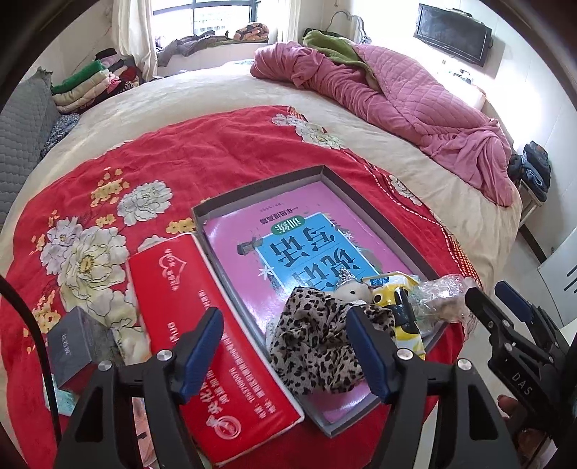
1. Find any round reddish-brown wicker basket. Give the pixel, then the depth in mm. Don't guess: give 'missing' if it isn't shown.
missing
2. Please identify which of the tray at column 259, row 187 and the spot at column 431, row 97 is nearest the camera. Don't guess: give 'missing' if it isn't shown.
When the tray at column 259, row 187 and the spot at column 431, row 97 are compared by distance to the camera, the closer is the tray at column 259, row 187.
